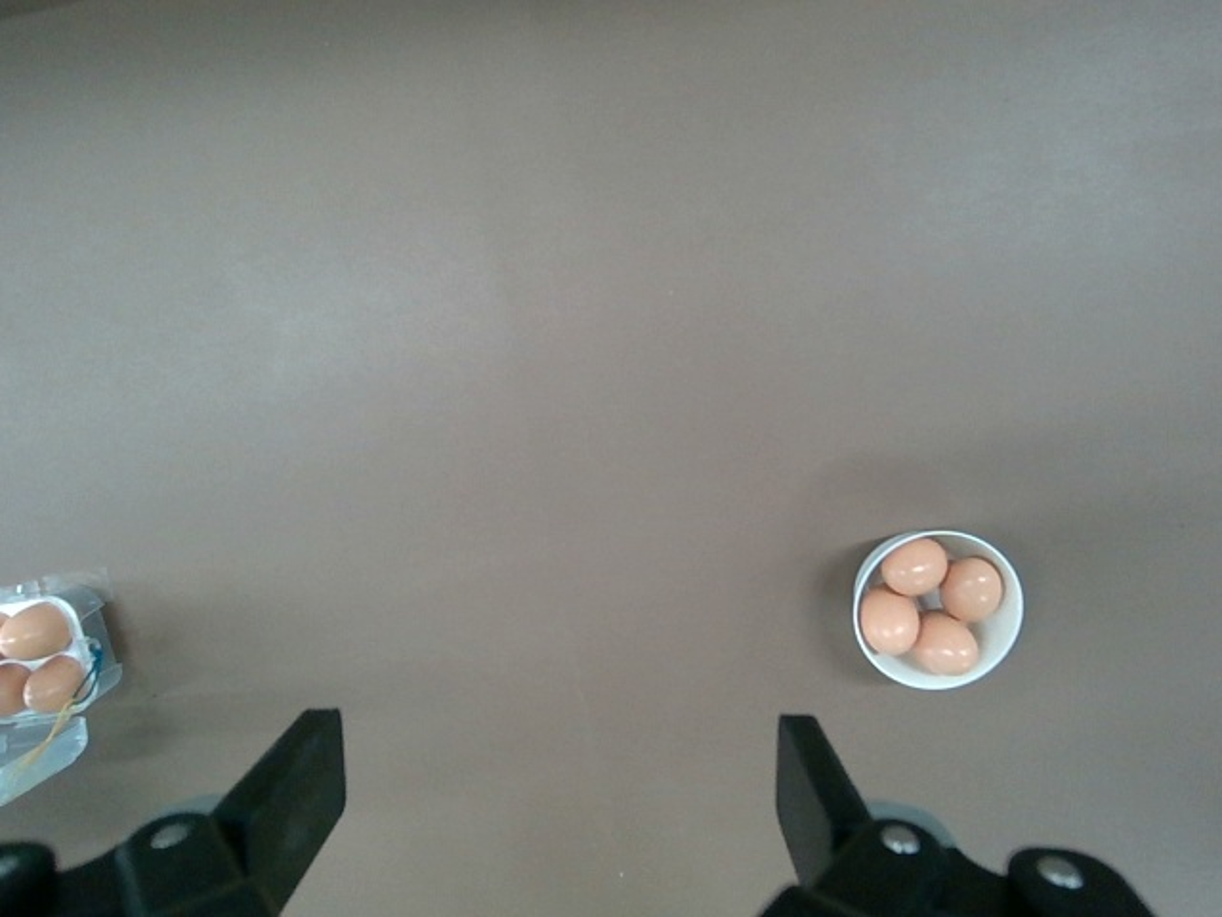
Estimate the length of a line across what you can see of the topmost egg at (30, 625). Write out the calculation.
True size: about 4.2 cm
Edge pixels: (24, 607), (41, 658)
Size in pixels = sqrt((41 - 24)^2 + (658 - 607)^2) = 54 px
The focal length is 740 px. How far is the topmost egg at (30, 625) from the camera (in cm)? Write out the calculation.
Distance from the camera = focal length * true size / size in pixels = 740 * 4.2 / 54 = 57.6 cm
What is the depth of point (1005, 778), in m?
0.581
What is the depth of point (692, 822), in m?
0.606
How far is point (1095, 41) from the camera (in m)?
0.499
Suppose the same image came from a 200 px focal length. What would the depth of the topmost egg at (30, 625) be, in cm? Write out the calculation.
Distance from the camera = focal length * true size / size in pixels = 200 * 4.2 / 54 = 15.6 cm
